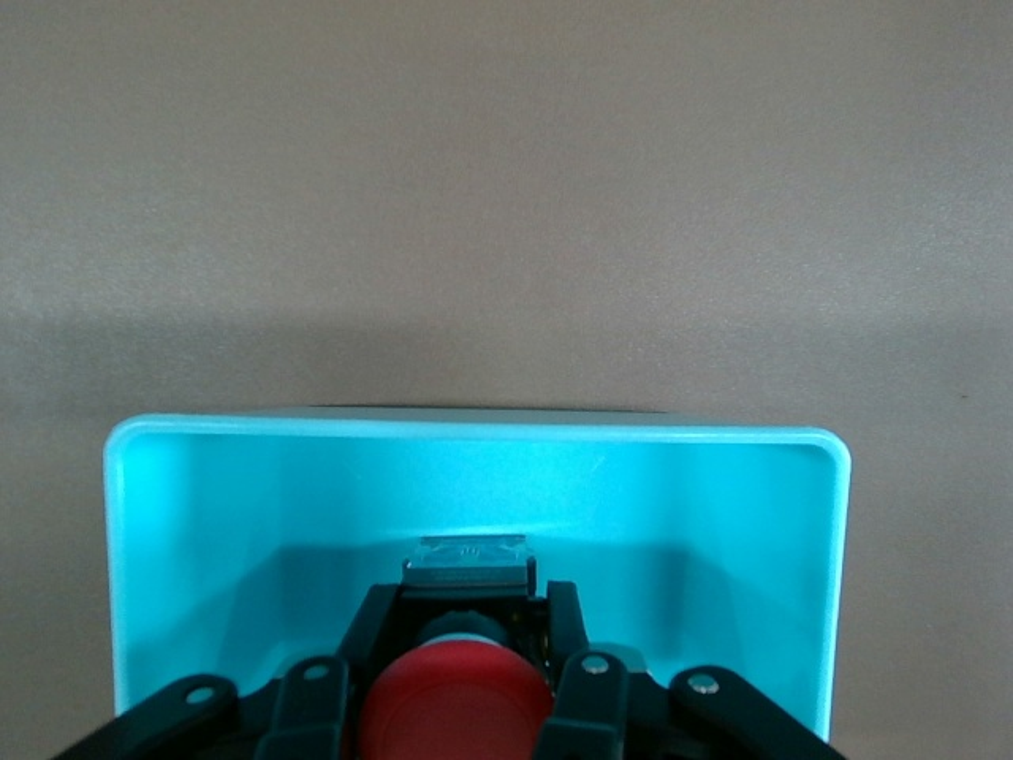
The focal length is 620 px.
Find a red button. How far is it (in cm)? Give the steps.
Pixel: (451, 714)
Edge pixels: (366, 696), (551, 696)
Size in pixels = 551 − 366 = 185 px
Actual size ≈ 3.4 cm
Depth = focal length × actual size ÷ size in pixels = 620 × 3.4 ÷ 185 = 11.4 cm
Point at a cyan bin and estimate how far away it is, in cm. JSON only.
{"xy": [477, 483], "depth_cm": 18.7}
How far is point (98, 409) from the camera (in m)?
0.181
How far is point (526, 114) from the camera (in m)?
0.178
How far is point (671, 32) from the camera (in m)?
0.178
